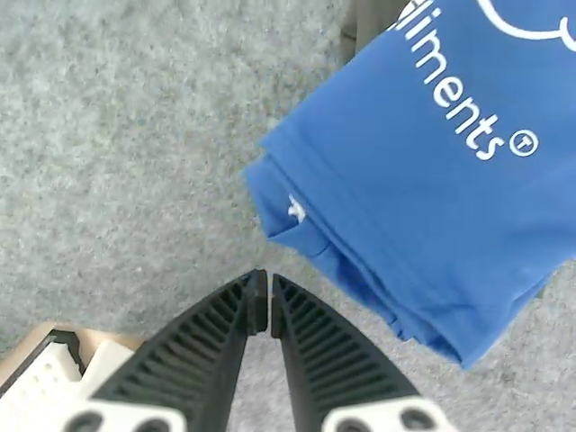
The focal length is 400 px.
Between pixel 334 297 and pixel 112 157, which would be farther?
pixel 334 297

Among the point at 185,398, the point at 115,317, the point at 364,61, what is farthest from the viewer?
the point at 115,317

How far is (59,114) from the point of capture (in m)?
0.22

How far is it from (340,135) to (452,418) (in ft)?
0.85

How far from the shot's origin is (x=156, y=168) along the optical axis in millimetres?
237

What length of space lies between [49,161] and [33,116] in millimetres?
25

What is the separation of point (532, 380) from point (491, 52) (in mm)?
267

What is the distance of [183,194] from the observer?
0.797ft

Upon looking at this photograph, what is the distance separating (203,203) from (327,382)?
0.18 metres

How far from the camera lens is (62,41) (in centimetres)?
21.5

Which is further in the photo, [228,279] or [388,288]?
[228,279]

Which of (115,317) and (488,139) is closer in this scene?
(488,139)

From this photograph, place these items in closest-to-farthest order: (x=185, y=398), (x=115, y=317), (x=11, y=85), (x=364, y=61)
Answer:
(x=185, y=398)
(x=364, y=61)
(x=11, y=85)
(x=115, y=317)

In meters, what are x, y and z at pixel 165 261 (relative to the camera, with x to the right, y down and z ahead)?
(-0.080, 0.027, 0.248)

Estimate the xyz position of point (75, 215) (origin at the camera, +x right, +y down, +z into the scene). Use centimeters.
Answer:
(-12.8, -0.1, 23.5)

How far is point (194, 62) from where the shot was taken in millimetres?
229

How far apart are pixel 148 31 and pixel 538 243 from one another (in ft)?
0.75

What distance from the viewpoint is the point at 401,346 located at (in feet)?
0.97

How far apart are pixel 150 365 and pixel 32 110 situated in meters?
0.20

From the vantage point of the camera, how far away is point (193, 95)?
23.3cm

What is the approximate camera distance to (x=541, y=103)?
0.19m

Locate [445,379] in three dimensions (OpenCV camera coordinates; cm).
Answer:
(11.2, 12.3, 30.9)

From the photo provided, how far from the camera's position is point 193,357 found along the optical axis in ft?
0.30
